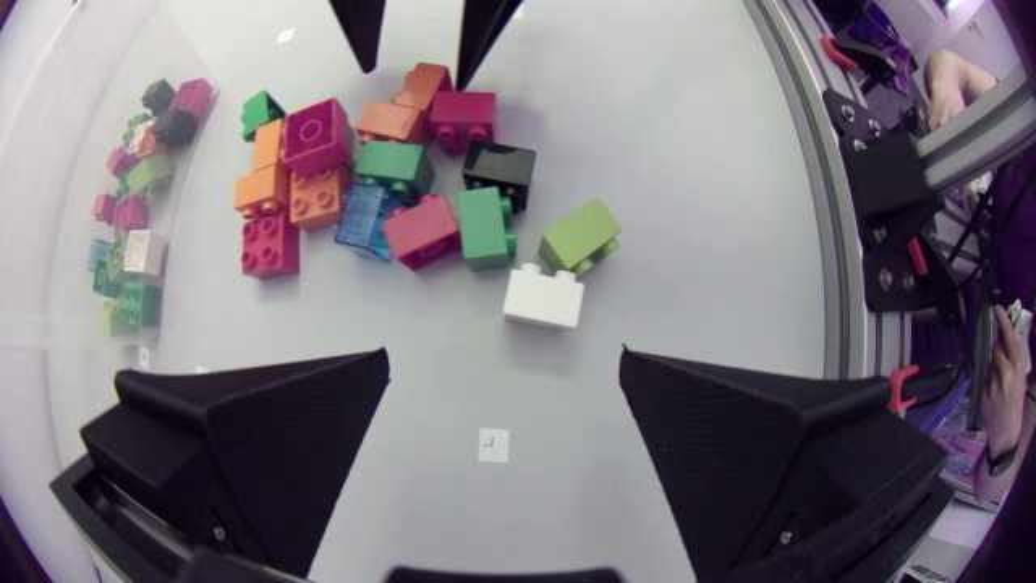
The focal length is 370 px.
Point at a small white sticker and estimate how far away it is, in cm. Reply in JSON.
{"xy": [492, 444], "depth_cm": 17.0}
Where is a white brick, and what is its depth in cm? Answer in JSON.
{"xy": [543, 298], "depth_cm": 15.3}
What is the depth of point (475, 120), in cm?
17.0
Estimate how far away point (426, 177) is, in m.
0.183
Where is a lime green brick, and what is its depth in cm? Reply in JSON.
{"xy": [578, 238], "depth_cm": 15.7}
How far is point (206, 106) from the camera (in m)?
0.214
